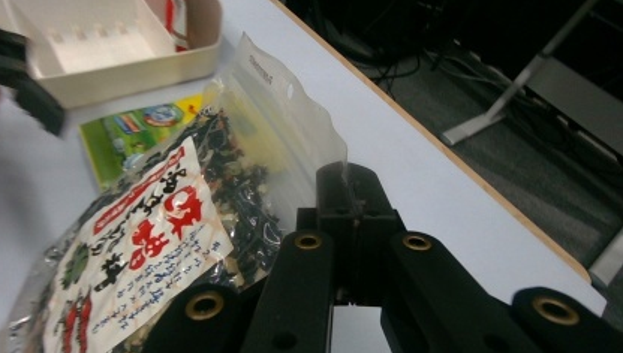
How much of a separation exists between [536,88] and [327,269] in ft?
5.813

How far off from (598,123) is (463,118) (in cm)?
52.3

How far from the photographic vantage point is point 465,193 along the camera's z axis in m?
0.413

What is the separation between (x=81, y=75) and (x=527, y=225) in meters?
0.539

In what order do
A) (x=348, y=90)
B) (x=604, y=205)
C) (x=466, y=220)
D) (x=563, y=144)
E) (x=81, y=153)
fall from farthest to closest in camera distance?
(x=563, y=144) → (x=604, y=205) → (x=348, y=90) → (x=466, y=220) → (x=81, y=153)

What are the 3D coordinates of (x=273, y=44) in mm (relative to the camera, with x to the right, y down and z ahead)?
(-61, -211, 516)

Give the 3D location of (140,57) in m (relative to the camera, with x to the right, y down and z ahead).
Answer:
(-0.225, -0.156, 0.423)

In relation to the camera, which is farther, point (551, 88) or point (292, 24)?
point (551, 88)

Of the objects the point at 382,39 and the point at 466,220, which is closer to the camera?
the point at 466,220

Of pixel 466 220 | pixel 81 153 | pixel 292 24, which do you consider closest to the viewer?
pixel 81 153

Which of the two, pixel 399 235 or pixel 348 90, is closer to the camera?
pixel 399 235

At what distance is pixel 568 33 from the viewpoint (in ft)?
4.238

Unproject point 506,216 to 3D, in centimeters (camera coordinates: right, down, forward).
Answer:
(24.5, 5.0, 40.6)

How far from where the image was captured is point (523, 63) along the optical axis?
5.930ft

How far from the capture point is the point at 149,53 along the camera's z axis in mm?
432

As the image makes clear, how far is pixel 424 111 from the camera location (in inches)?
62.25

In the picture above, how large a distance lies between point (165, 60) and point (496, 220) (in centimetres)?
43.4

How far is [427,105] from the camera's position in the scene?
63.85 inches

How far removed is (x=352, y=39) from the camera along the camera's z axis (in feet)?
5.622

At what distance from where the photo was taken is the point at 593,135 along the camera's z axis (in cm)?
139.8

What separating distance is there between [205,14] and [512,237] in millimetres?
464

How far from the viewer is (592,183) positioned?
1.590 m

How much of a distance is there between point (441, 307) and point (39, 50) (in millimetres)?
493
